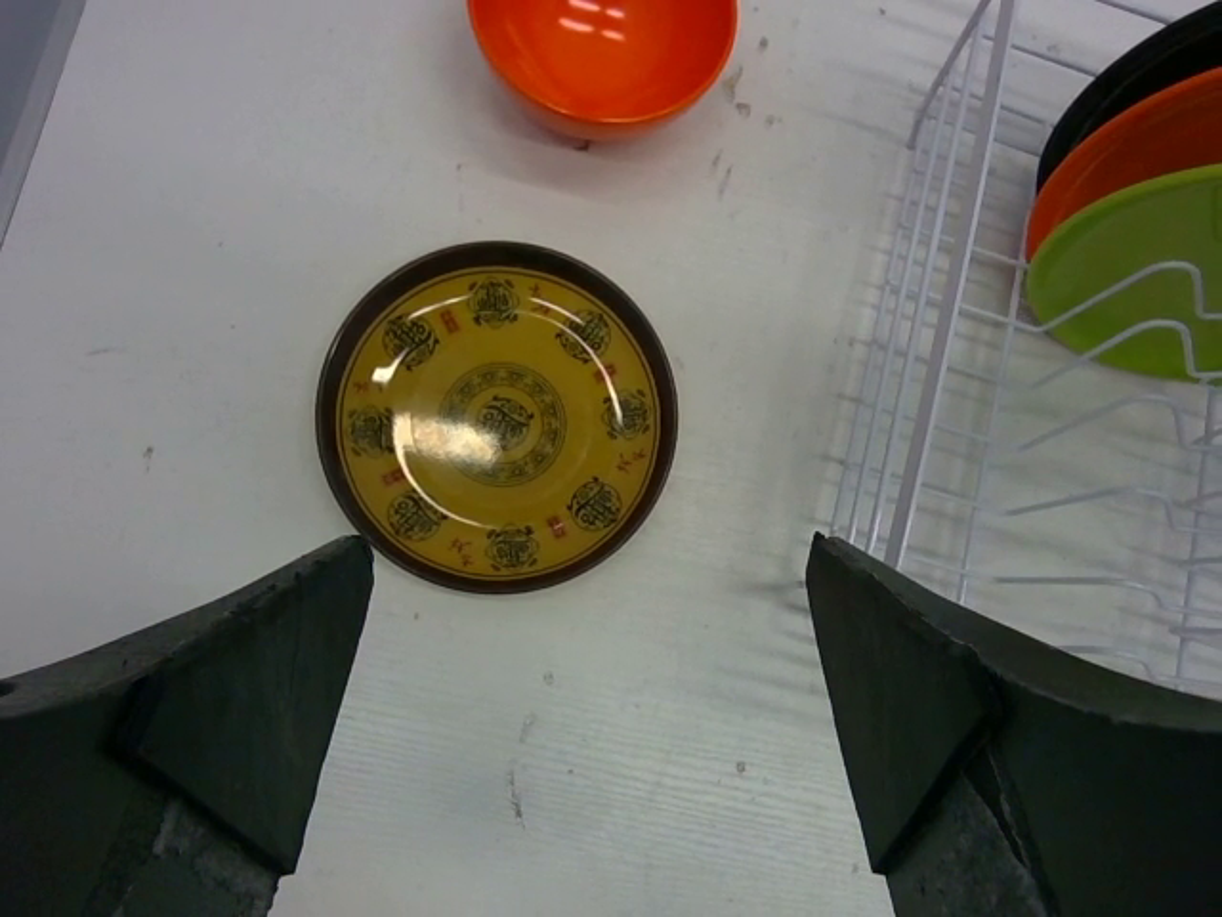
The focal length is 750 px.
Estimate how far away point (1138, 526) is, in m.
0.365
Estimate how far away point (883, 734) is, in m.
0.112
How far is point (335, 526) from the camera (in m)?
0.315
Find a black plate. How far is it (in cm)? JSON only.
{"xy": [1186, 48], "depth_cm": 28.1}
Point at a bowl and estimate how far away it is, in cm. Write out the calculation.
Position in the image: (600, 67)
Edge pixels: (493, 70), (720, 70)
Span in pixels = 720 - 493 = 227 px
Real span ~ 9.4 cm
Depth = focal length * real span / span in pixels = 750 * 9.4 / 227 = 31.1 cm
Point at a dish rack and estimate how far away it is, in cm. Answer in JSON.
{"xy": [1037, 482], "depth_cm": 36.1}
